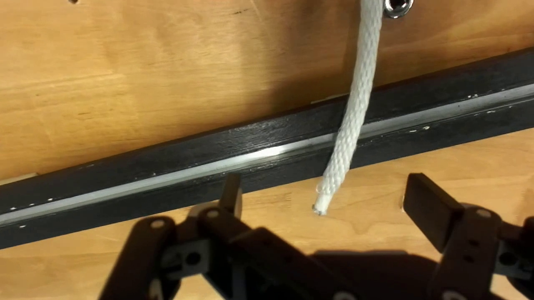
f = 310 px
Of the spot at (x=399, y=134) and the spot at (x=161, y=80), the spot at (x=399, y=134) is higher.
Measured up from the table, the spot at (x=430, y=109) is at 53 millimetres.
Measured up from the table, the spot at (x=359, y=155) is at 54 millimetres.
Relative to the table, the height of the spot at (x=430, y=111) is 51 millimetres.
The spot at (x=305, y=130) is 56 millimetres above the table.
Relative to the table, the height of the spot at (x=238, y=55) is 0 millimetres.
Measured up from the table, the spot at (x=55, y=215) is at 59 millimetres.
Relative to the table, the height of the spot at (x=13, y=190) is 57 millimetres.
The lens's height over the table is 313 millimetres.
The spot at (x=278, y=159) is 54 millimetres above the table.
